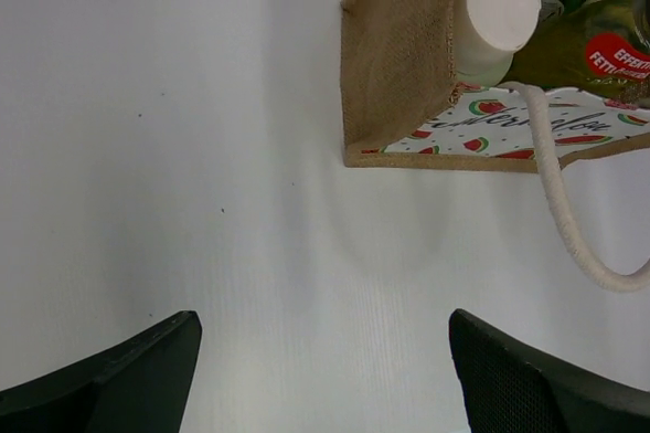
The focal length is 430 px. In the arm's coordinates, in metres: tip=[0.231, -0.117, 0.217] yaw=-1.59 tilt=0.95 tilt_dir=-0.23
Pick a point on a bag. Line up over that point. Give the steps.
Bag: at (412, 116)
Spot straight below the gripper: (254, 302)
Offset right in the image ≈ 0.081 m
Offset up in the image ≈ 0.114 m
Image right, in the arm's axes = (cos(yaw), sin(yaw)) = (cos(-1.59), sin(-1.59)) = (-0.019, -1.000)
Image up, in the arm's axes = (-sin(yaw), cos(yaw)) = (1.000, -0.019)
Move = offset right * image right + offset up * image up = 0.081 * (-0.019, -1.000) + 0.114 * (1.000, -0.019) = (0.112, -0.083) m
New position = tip + move = (0.231, -0.117) + (0.112, -0.083) = (0.343, -0.200) m
Distance to move = sqrt(0.112^2 + (-0.083)^2) = 0.139 m
Lined up before the move (within 0.02 m)? 0.139 >= 0.02, so no
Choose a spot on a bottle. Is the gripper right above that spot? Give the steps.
Bottle: at (492, 28)
Spot straight below the gripper: (254, 302)
Offset right in the image ≈ 0.105 m
Offset up in the image ≈ 0.146 m
Image right, in the arm's axes = (cos(yaw), sin(yaw)) = (cos(-1.59), sin(-1.59)) = (-0.019, -1.000)
Image up, in the arm's axes = (-sin(yaw), cos(yaw)) = (1.000, -0.019)
Move = offset right * image right + offset up * image up = 0.105 * (-0.019, -1.000) + 0.146 * (1.000, -0.019) = (0.144, -0.108) m
New position = tip + move = (0.231, -0.117) + (0.144, -0.108) = (0.375, -0.225) m
Distance to move = sqrt(0.144^2 + (-0.108)^2) = 0.180 m
Lined up (within 0.02 m)? 0.180 >= 0.02, so no
